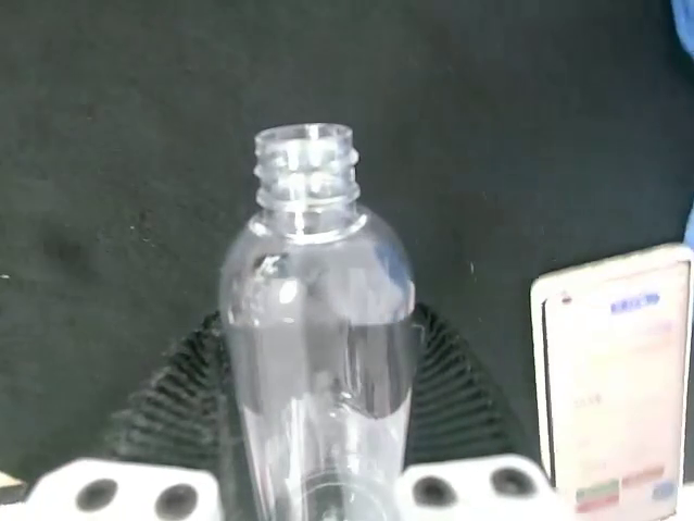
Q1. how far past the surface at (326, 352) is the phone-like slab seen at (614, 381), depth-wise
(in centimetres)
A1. The phone-like slab seen at (614, 381) is 12.0 cm farther back.

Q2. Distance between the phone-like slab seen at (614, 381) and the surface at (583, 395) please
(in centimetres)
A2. 1.6 cm or so.

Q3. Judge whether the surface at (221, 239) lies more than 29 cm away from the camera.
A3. nope

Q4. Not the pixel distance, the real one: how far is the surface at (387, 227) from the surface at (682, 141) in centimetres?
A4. About 12.9 cm, straight-line.

